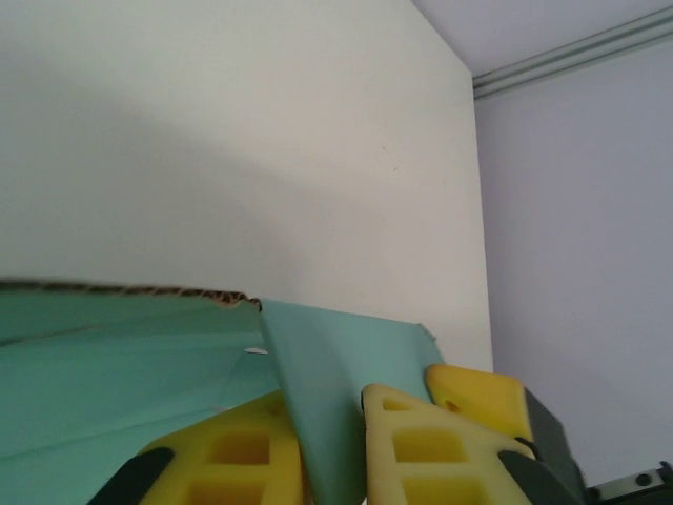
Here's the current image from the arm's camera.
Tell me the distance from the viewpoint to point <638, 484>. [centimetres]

about 17.6 centimetres

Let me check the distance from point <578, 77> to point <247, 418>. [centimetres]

about 76.1 centimetres

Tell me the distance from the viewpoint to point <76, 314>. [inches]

about 7.1 inches

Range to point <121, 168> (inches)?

about 8.5 inches

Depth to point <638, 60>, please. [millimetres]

about 597 millimetres

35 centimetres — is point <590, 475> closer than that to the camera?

no

